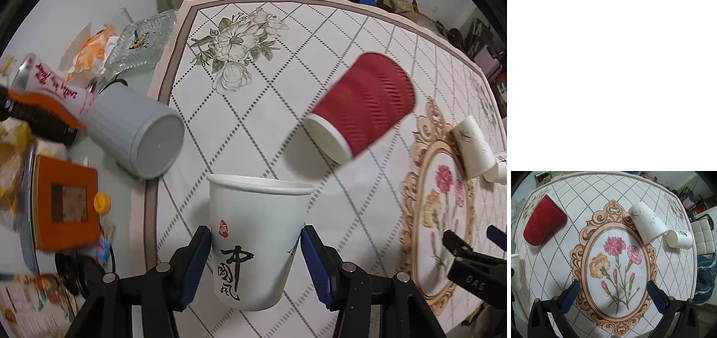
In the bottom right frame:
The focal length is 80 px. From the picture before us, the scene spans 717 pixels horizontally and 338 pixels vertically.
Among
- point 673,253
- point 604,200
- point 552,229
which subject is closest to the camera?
point 552,229

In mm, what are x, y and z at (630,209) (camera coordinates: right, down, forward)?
(40, -113, 156)

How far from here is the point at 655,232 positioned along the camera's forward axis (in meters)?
0.130

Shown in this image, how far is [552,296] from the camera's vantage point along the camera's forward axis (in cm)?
14.3

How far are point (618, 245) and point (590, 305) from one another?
157mm

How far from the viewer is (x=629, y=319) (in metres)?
0.174

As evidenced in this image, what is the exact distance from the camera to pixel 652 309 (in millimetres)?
189

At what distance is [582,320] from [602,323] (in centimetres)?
5.7

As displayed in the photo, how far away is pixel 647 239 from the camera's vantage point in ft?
0.478

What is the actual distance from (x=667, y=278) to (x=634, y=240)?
164 millimetres

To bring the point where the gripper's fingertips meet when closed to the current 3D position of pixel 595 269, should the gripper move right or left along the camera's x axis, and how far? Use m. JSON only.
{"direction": "left", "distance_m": 0.038}

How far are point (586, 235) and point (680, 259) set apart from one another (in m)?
0.324

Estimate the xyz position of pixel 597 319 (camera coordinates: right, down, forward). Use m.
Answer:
(-0.042, 0.161, 0.160)

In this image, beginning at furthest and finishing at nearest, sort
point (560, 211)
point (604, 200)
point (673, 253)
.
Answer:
point (673, 253), point (604, 200), point (560, 211)

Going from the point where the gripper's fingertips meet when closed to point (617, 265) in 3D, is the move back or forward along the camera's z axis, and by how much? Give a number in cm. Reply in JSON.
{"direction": "forward", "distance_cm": 4.7}

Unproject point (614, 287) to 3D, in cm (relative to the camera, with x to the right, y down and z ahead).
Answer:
(0.2, 6.7, 17.3)

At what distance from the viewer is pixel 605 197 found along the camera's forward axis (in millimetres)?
181

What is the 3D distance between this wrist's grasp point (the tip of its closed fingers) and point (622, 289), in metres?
0.063

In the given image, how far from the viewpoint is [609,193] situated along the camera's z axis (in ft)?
0.602

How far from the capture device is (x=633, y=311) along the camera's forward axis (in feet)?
0.583

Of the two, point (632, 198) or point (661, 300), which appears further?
point (632, 198)

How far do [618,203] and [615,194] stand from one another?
43mm

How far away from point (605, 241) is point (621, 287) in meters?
0.110

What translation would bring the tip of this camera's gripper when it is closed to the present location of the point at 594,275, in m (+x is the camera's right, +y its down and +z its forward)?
(-0.042, 0.000, 0.038)

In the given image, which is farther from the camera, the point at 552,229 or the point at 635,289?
the point at 635,289

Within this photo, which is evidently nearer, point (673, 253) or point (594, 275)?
point (594, 275)

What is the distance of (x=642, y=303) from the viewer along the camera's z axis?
184 millimetres
